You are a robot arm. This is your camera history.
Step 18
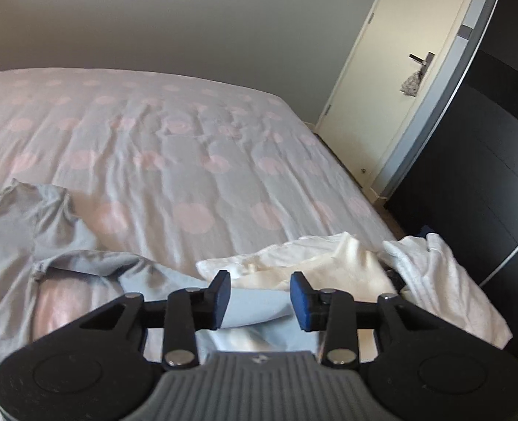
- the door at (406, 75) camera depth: 1.45 metres
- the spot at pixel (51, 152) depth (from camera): 0.46 metres
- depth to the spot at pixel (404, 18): 1.38 metres
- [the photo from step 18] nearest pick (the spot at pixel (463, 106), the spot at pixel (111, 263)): The spot at pixel (111, 263)
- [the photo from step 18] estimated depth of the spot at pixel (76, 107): 0.61 metres
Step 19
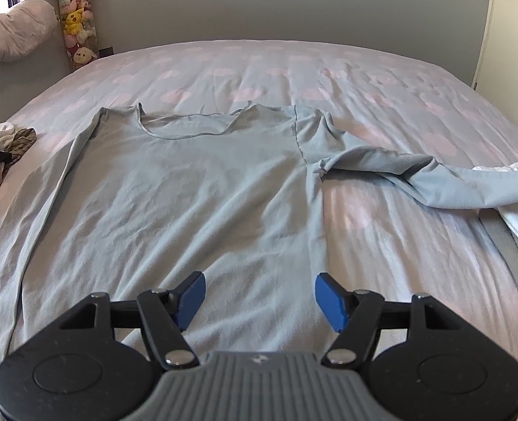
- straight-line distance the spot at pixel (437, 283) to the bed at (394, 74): 0.74 metres
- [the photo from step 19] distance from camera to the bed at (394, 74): 0.71 metres
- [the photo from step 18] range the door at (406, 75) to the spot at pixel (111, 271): 1.89 metres
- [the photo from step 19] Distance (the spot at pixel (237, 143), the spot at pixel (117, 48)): 2.10 metres
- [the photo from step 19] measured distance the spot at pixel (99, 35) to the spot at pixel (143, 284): 2.36 metres
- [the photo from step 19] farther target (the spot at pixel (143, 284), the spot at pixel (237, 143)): The spot at pixel (237, 143)
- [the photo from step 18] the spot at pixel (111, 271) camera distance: 0.32 metres
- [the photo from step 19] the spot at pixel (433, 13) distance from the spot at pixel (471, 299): 2.15 metres
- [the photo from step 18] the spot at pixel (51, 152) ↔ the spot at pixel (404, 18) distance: 2.13 metres
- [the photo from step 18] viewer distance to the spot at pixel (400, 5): 1.38 metres
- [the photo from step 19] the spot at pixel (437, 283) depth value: 0.23 metres
